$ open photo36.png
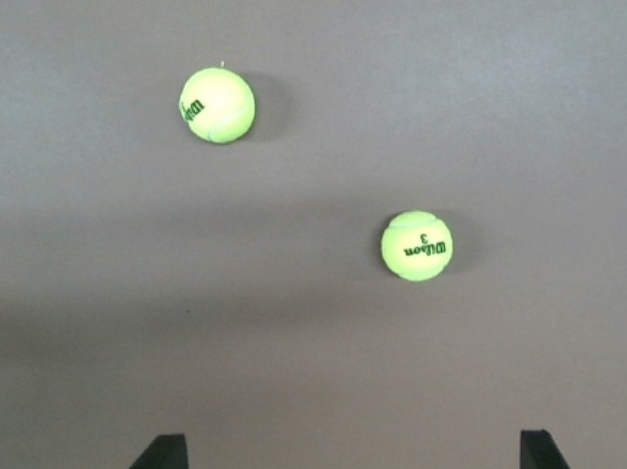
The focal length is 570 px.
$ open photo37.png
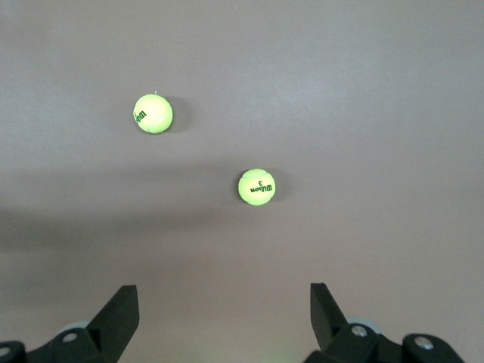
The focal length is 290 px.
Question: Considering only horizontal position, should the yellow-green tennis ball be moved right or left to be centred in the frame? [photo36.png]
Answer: right

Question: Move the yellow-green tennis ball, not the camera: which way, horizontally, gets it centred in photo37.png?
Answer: right

